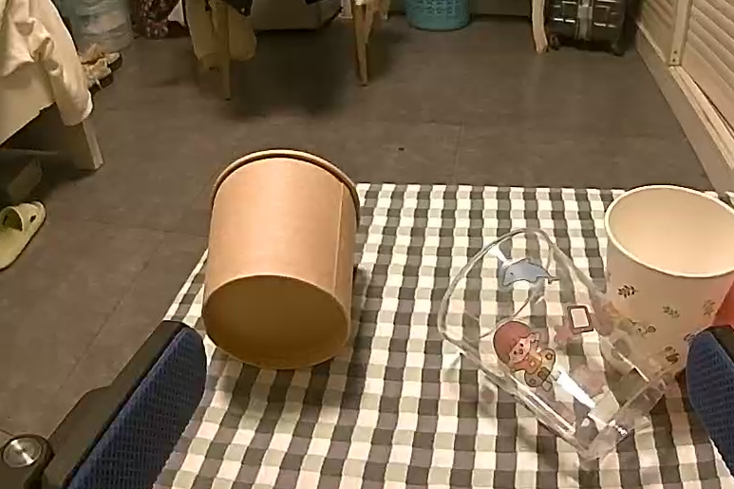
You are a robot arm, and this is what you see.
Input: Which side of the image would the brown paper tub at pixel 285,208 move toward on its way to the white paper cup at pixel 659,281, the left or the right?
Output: right
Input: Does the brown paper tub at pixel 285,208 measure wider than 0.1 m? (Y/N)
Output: N
